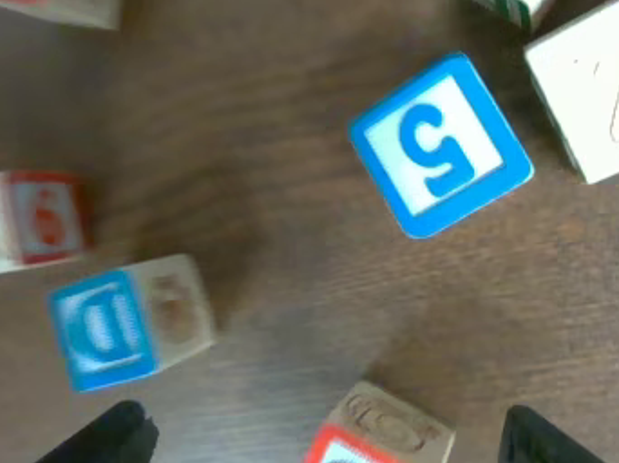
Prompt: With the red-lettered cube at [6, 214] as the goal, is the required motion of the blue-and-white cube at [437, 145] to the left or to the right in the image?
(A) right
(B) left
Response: B

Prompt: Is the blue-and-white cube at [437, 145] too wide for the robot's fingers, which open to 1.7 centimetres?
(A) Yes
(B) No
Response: A

